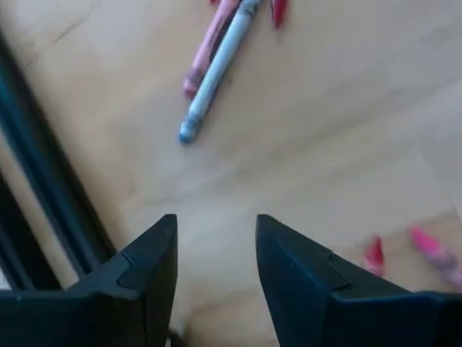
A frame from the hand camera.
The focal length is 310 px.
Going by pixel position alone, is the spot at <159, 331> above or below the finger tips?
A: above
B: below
B
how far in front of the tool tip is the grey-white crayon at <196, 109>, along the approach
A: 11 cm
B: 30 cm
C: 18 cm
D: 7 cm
D
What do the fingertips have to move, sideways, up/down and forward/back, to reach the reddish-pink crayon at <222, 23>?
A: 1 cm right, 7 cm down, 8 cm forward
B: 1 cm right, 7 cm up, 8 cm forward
B
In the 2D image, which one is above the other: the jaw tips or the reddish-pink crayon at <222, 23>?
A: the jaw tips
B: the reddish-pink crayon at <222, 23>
B
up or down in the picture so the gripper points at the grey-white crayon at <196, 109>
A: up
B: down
A
